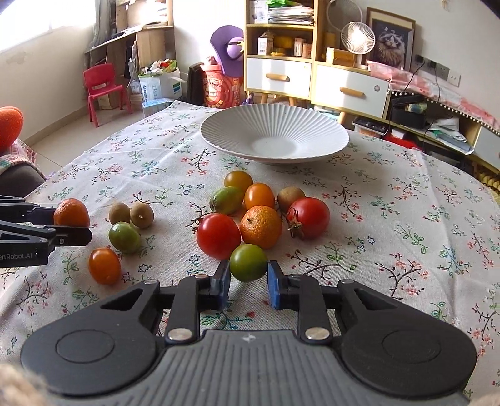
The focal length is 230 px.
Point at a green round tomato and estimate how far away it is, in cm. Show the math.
Pixel: (249, 259)
Opposite edges: (248, 244), (248, 281)
Span in pixels = 281 - 244 = 37 px
Real span ≈ 2.5 cm
Distance = focal length * real span / span in pixels = 230 * 2.5 / 37 = 15.5 cm
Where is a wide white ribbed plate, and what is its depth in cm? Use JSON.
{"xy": [275, 133], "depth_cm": 36.0}
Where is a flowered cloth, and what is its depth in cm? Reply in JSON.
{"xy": [414, 229], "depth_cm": 20.9}
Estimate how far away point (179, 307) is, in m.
0.070
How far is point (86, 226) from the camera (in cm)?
18.4
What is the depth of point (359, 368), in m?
0.038
